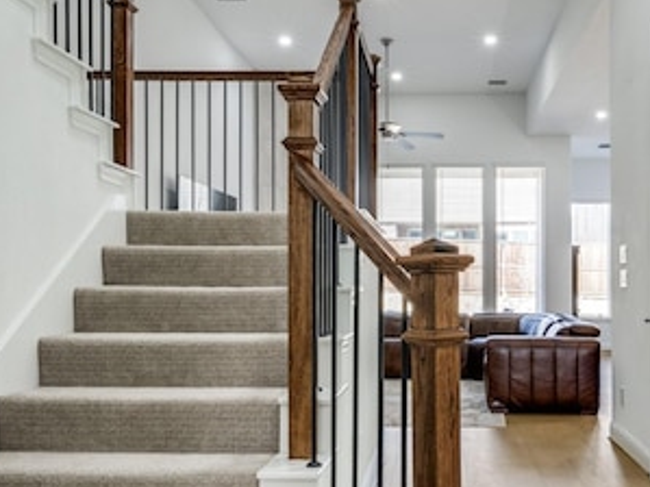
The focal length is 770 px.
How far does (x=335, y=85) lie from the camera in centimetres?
364

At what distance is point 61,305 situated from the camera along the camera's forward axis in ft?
10.7

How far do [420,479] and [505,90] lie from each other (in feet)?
29.5

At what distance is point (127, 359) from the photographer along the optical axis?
294cm

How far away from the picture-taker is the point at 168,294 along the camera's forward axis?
328 centimetres

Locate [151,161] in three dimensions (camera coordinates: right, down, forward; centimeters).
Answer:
(-140, -66, 672)

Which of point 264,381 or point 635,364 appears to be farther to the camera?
point 635,364

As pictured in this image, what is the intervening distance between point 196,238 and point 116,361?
1.06m

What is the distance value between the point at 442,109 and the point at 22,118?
7869 millimetres

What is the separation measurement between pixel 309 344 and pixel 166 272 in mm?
1456

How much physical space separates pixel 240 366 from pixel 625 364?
8.90ft

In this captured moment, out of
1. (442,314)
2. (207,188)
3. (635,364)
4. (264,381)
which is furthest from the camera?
(207,188)

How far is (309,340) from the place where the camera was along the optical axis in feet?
7.53

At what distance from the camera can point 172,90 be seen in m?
7.15

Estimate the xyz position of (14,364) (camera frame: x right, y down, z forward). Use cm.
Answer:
(-107, 43, 286)

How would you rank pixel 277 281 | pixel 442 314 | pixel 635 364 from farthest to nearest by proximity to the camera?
pixel 635 364, pixel 277 281, pixel 442 314

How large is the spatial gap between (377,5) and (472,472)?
4712 millimetres

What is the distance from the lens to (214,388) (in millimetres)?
2848

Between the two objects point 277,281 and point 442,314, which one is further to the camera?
point 277,281

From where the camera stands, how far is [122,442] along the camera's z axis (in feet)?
8.55

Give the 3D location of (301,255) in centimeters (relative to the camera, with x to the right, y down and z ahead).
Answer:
(-6, 4, 234)

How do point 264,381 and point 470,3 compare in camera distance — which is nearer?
point 264,381

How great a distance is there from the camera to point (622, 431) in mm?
4580
